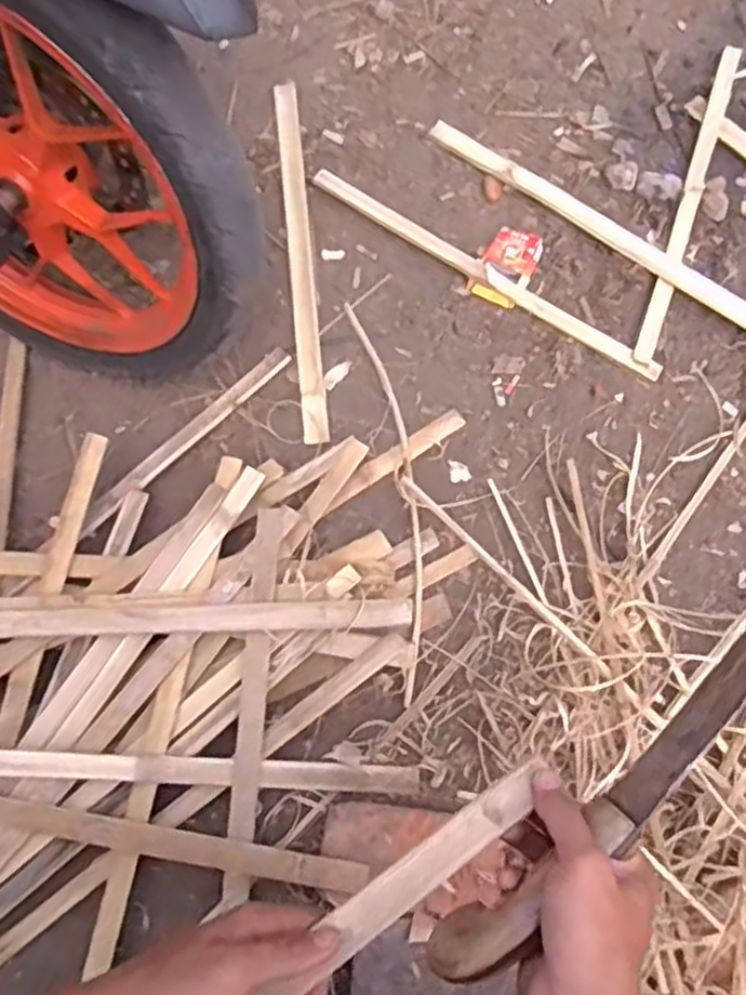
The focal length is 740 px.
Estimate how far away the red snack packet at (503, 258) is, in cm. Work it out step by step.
Opposite edges: (523, 231), (492, 304)
True span ~ 10.1 cm
Span in pixels = sqrt((523 - 492)**2 + (304 - 231)**2) = 79 px
Distance = focal length * true span / span in pixels = 740 * 10.1 / 79 = 94.6 cm
